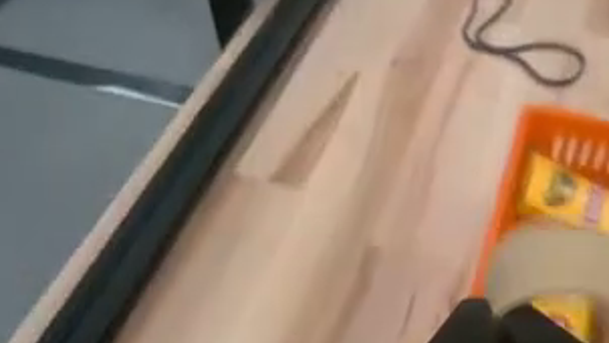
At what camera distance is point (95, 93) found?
5.926 ft

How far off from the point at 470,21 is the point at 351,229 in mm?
197

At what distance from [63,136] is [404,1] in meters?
1.390

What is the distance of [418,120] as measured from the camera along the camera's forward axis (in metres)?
0.394

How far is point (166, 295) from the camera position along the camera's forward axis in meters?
0.333

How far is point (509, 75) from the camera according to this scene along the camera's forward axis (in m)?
0.410

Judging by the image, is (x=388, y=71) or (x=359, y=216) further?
(x=388, y=71)

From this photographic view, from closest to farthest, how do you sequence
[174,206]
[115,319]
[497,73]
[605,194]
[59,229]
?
1. [605,194]
2. [115,319]
3. [174,206]
4. [497,73]
5. [59,229]

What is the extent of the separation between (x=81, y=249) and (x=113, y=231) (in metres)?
0.018

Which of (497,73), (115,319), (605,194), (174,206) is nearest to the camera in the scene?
(605,194)

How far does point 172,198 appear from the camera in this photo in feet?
1.181

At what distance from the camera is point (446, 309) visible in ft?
1.001

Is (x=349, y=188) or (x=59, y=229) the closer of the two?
(x=349, y=188)

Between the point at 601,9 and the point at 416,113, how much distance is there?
17.5 centimetres

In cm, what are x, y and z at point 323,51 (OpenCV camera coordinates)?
(1.4, -7.9, 44.6)

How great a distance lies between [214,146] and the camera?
0.384 meters

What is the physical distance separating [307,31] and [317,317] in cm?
22.2

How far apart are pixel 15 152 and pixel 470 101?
150.4 cm

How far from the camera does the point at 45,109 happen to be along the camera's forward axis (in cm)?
178.5

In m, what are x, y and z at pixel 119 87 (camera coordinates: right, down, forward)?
(-0.459, -0.212, 1.821)

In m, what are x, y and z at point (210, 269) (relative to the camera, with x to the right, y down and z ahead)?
(-0.045, 0.049, 0.339)

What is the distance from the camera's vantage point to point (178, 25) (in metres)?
1.973

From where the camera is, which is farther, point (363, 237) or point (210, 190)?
point (210, 190)
